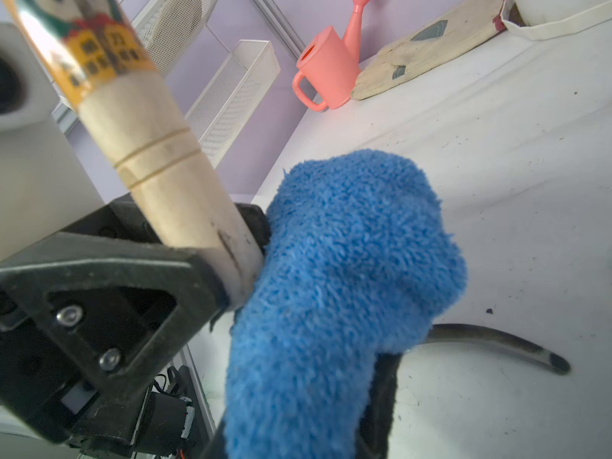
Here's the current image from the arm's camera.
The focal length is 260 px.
Prompt: What is the distance between the camera and the blue fluffy rag at [337, 278]? Reply in plain English.
Response: From the viewpoint of this photo, the blue fluffy rag at [337, 278] is 5.7 cm away.

Prompt: Of the spot at pixel [452, 351] and the spot at pixel [81, 442], which is a longer way from the camera? Reply in plain English.
Response: Of the spot at pixel [452, 351] and the spot at pixel [81, 442], the one farther from the camera is the spot at pixel [81, 442].

Prompt: What's the extra depth of the spot at pixel [474, 119] beyond the spot at pixel [526, 352]? Reply in plain English.
Response: The spot at pixel [474, 119] sits deeper in the scene than the spot at pixel [526, 352], by 12.8 cm.

Prompt: Determine whether the spot at pixel [565, 409] or the spot at pixel [290, 151] is closer to the camera. Reply in plain English.
Response: The nearer to the camera, of the spot at pixel [565, 409] and the spot at pixel [290, 151], is the spot at pixel [565, 409].

Prompt: What's the range from the camera to the spot at pixel [493, 393]? Reply in plain English.
Response: Along the camera's viewing axis, the spot at pixel [493, 393] is 18.2 cm out.

Prompt: Give me the direct distance from the blue fluffy rag at [337, 278] to the spot at pixel [474, 119]. Reply in plain English.
Response: The vector from the blue fluffy rag at [337, 278] to the spot at pixel [474, 119] has a length of 33.7 cm.

